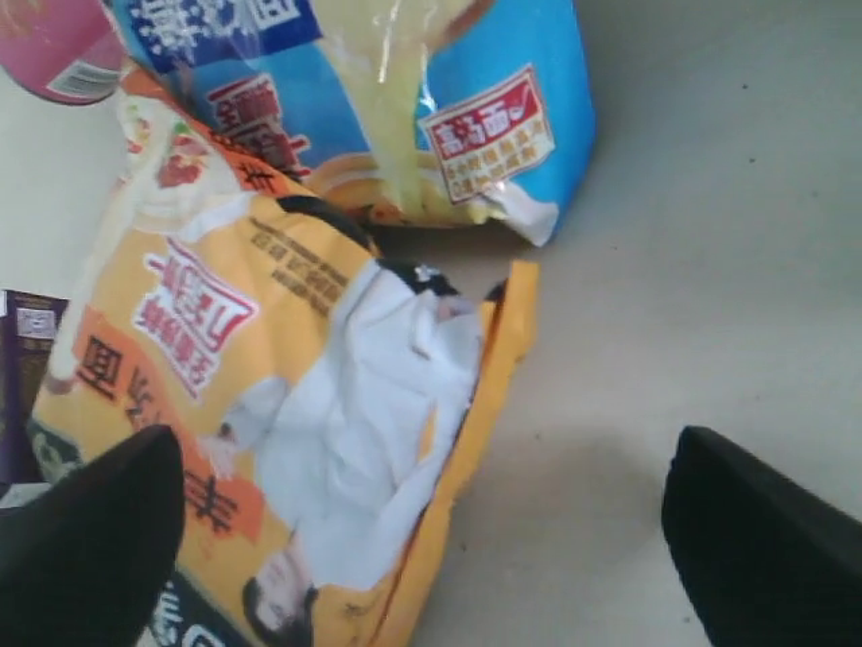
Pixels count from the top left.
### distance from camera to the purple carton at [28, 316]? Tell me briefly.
Somewhere near 10.6in.

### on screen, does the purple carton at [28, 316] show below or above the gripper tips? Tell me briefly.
In the image, the purple carton at [28, 316] is above the gripper tips.

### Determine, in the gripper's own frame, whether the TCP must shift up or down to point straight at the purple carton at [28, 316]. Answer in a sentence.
Move down.

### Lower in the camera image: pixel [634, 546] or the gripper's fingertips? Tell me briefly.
In the camera image, pixel [634, 546] appears lower than the gripper's fingertips.

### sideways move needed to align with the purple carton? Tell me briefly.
Maybe 6.2in to the left.

